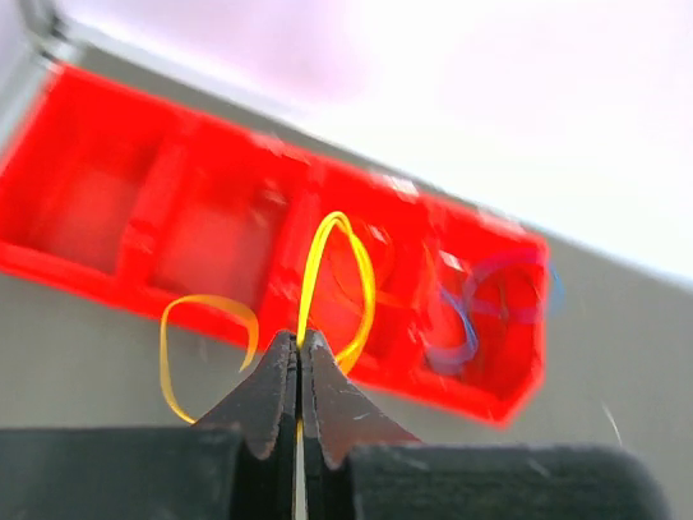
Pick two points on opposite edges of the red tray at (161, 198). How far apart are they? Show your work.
Actual span: about 48.4 cm
Edges: (3, 158), (543, 330)
Apparent span = sqrt((543 - 3)^2 + (330 - 158)^2) = 567 px
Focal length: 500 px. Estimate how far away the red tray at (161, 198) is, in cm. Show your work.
Depth = focal length * actual span / apparent span = 500 * 48.4 / 567 = 42.7 cm
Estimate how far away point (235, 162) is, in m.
0.48
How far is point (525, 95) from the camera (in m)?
0.48
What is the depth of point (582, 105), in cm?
47.1
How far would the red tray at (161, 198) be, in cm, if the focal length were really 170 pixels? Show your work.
Depth = focal length * actual span / apparent span = 170 * 48.4 / 567 = 14.5 cm
